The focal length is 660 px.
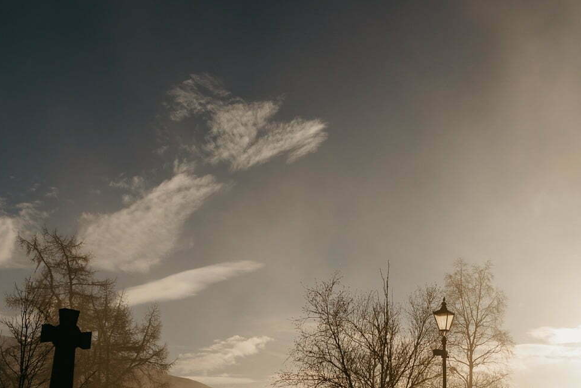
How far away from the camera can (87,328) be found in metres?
38.9

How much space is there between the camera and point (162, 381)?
4161 cm

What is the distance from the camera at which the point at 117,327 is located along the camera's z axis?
40691 mm

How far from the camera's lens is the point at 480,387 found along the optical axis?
3354cm

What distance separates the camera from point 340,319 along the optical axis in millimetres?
31871

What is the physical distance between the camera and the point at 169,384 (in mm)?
42633

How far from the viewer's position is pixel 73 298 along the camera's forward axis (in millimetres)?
39788

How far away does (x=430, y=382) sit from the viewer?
31.2 meters

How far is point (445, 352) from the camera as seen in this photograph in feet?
69.7
